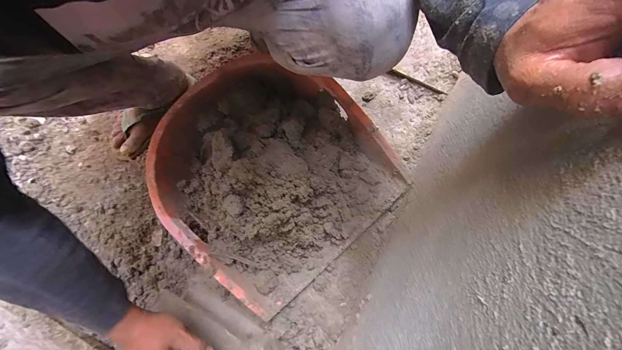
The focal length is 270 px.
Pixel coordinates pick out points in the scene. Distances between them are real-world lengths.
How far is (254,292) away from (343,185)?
25.7 cm

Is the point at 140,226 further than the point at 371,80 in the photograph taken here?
No

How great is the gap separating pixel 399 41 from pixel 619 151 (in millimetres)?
218

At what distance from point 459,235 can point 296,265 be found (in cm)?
33.6

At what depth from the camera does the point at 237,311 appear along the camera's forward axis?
515 millimetres

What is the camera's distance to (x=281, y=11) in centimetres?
31.3

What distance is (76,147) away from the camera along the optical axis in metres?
0.666

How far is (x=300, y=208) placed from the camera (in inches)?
18.77

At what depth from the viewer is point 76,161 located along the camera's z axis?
2.147ft

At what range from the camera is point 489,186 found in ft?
0.752

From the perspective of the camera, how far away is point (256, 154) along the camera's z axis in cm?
46.7

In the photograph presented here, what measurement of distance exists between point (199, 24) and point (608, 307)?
447 millimetres

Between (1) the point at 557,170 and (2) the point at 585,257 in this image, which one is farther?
(1) the point at 557,170

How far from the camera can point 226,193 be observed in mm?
468

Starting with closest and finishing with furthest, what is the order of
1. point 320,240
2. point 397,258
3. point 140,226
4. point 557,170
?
point 557,170 < point 397,258 < point 320,240 < point 140,226

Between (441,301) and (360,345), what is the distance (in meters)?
0.180

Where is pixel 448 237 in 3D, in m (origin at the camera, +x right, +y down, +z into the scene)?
(0.130, 0.059, 0.256)

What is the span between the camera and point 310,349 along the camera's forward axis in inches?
18.12

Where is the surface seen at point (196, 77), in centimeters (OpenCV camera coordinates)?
(-31.2, -26.6, 73.9)

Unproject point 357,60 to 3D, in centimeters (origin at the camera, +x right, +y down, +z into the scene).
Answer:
(5.1, -12.8, 30.1)

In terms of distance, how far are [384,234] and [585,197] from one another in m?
0.406

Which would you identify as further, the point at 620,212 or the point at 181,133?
the point at 181,133

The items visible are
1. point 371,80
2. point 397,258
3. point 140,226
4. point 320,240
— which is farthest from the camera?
point 371,80
